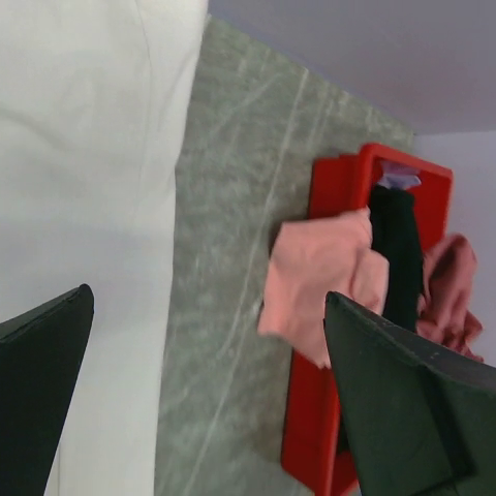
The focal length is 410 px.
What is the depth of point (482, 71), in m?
0.409
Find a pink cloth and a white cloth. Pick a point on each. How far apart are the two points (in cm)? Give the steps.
Pink cloth: pixel (321, 255), depth ≈ 42.3 cm
White cloth: pixel (39, 111), depth ≈ 25.9 cm
Offset in the image plane ≈ 24.2 cm
Depth offset = 42.3 − 25.9 = 16.4 cm
Straight-line distance = √(offset in the image plane² + depth offset²) = √(24.2² + 16.4²) = 29.2 cm
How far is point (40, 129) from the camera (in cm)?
26.2
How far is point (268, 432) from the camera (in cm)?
50.4
